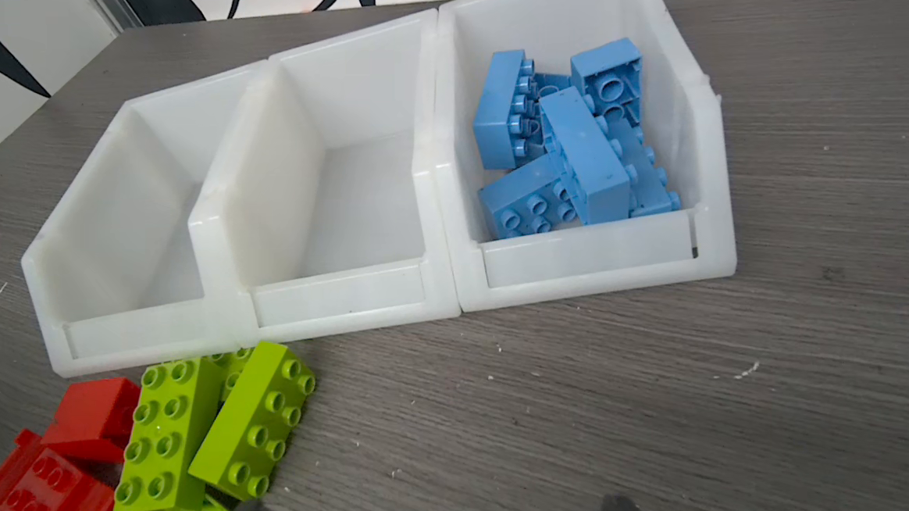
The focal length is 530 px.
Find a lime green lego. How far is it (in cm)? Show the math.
Position in the image: (244, 447)
Edges: (225, 405), (288, 435)
Size in pixels = √((288 − 225)² + (435 − 405)²) = 70 px
True size ≈ 3.4 cm
Distance = focal length × true size / size in pixels = 530 × 3.4 / 70 = 25.7 cm
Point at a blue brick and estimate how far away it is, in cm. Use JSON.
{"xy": [607, 69], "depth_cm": 26.6}
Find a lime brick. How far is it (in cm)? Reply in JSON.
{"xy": [181, 385], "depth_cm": 25.3}
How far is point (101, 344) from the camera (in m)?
0.294
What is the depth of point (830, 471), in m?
0.192
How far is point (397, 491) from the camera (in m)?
0.233
